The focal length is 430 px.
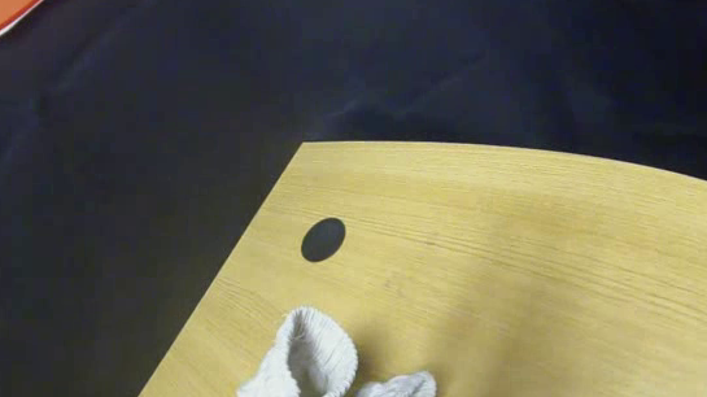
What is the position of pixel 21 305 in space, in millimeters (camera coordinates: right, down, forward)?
(-348, 116, 323)

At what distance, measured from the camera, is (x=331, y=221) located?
344mm

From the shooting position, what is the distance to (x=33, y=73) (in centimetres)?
30.3

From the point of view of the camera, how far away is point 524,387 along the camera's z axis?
16.8 centimetres

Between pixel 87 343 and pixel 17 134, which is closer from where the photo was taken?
pixel 17 134

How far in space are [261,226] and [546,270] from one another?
293mm

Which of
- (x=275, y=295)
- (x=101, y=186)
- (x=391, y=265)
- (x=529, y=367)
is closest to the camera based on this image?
(x=529, y=367)

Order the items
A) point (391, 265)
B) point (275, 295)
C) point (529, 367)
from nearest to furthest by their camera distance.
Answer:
point (529, 367) < point (391, 265) < point (275, 295)

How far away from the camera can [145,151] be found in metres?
0.420

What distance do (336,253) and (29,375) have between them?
1.276 feet

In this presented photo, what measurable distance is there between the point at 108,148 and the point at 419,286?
13.70 inches

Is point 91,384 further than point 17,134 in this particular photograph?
Yes

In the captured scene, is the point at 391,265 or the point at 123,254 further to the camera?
the point at 123,254

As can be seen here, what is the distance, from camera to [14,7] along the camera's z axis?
0.277 meters

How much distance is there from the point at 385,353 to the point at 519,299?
8.5cm

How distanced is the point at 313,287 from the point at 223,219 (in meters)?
0.230

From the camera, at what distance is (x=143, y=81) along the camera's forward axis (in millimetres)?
402

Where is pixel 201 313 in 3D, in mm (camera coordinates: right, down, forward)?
(-147, 127, 372)

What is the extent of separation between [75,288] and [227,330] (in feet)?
0.657

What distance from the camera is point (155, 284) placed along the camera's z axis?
0.427 metres

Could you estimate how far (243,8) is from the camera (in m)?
0.480

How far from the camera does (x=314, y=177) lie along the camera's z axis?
41.4 cm

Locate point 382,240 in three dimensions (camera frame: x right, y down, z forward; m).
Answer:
(0.020, 0.032, 0.292)
